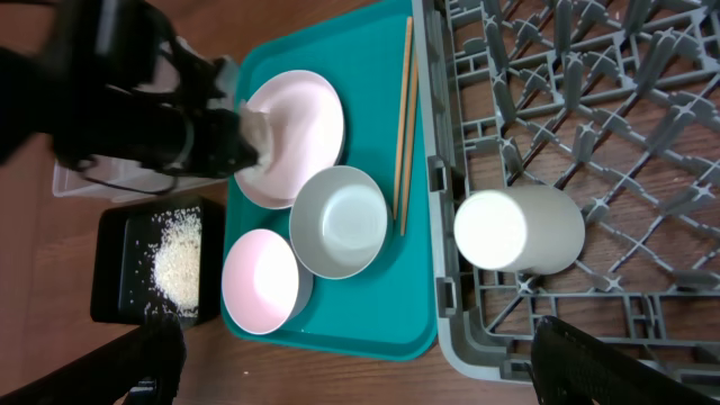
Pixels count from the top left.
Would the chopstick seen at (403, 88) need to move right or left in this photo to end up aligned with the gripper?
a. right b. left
b. left
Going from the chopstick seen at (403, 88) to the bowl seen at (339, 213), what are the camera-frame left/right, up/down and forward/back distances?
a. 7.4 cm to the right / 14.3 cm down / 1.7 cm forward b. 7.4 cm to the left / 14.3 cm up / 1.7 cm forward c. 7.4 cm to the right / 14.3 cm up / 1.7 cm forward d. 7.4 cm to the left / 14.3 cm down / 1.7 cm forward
d. 7.4 cm to the left / 14.3 cm down / 1.7 cm forward
